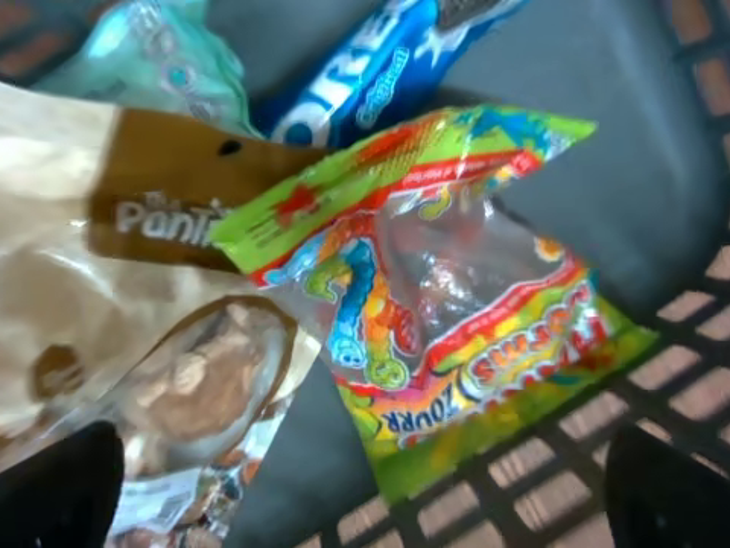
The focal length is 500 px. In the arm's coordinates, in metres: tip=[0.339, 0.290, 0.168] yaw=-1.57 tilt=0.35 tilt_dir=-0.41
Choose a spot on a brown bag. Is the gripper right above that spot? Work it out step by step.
Brown bag: at (38, 259)
Going straight down, the gripper lands at: (320, 330)
Gap right in the image: about -0.085 m
Gap up in the image: about 0.030 m
Image right, in the arm's axes = (cos(yaw), sin(yaw)) = (cos(-1.57), sin(-1.57)) = (0.001, -1.000)
Image up, in the arm's axes = (-sin(yaw), cos(yaw)) = (1.000, 0.001)
Move = gap right * image right + gap up * image up = -0.085 * (0.001, -1.000) + 0.030 * (1.000, 0.001) = (0.030, 0.085) m
New position = tip + move = (0.339, 0.290) + (0.030, 0.085) = (0.369, 0.375) m
Distance to move = sqrt(0.030^2 + 0.085^2) = 0.090 m
Lined up (within 0.02 m)? 0.090 >= 0.02, so no
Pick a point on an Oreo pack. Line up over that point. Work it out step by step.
Oreo pack: at (371, 76)
Going straight down, the gripper lands at: (320, 330)
Gap right in the image: about 0.020 m
Gap up in the image: about 0.093 m
Image right, in the arm's axes = (cos(yaw), sin(yaw)) = (cos(-1.57), sin(-1.57)) = (0.001, -1.000)
Image up, in the arm's axes = (-sin(yaw), cos(yaw)) = (1.000, 0.001)
Move = gap right * image right + gap up * image up = 0.020 * (0.001, -1.000) + 0.093 * (1.000, 0.001) = (0.093, -0.020) m
New position = tip + move = (0.339, 0.290) + (0.093, -0.020) = (0.432, 0.270) m
Distance to move = sqrt(0.093^2 + (-0.020)^2) = 0.095 m
Lined up before moving (within 0.02 m)? 0.095 >= 0.02, so no
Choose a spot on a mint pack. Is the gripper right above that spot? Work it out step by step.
Mint pack: at (166, 54)
Going straight down, the gripper lands at: (320, 330)
Gap right in the image: about -0.052 m
Gap up in the image: about 0.097 m
Image right, in the arm's axes = (cos(yaw), sin(yaw)) = (cos(-1.57), sin(-1.57)) = (0.001, -1.000)
Image up, in the arm's axes = (-sin(yaw), cos(yaw)) = (1.000, 0.001)
Move = gap right * image right + gap up * image up = -0.052 * (0.001, -1.000) + 0.097 * (1.000, 0.001) = (0.097, 0.052) m
New position = tip + move = (0.339, 0.290) + (0.097, 0.052) = (0.436, 0.342) m
Distance to move = sqrt(0.097^2 + 0.052^2) = 0.110 m
Lined up (within 0.02 m)? 0.110 >= 0.02, so no
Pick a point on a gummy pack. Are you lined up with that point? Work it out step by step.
Gummy pack: at (463, 321)
Going straight down, the gripper lands at: (320, 330)
Gap right in the image: about 0.058 m
Gap up in the image: about 0.000 m
Image right, in the arm's axes = (cos(yaw), sin(yaw)) = (cos(-1.57), sin(-1.57)) = (0.001, -1.000)
Image up, in the arm's axes = (-sin(yaw), cos(yaw)) = (1.000, 0.001)
Move = gap right * image right + gap up * image up = 0.058 * (0.001, -1.000) + 0.000 * (1.000, 0.001) = (0.000, -0.058) m
New position = tip + move = (0.339, 0.290) + (0.000, -0.058) = (0.339, 0.232) m
Distance to move = sqrt(0.000^2 + (-0.058)^2) = 0.058 m
Lined up (within 0.02 m)? 0.058 >= 0.02, so no
